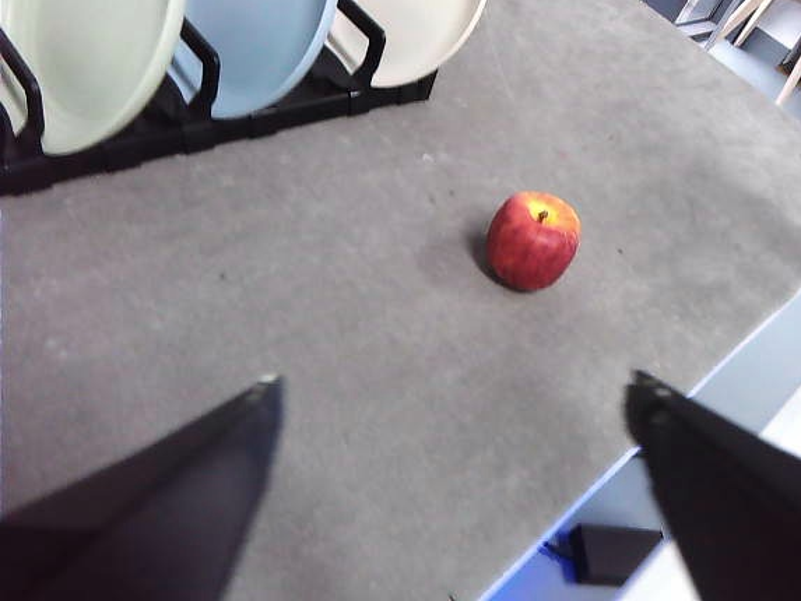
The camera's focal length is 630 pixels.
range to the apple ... 47.2 cm
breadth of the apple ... 6.7 cm
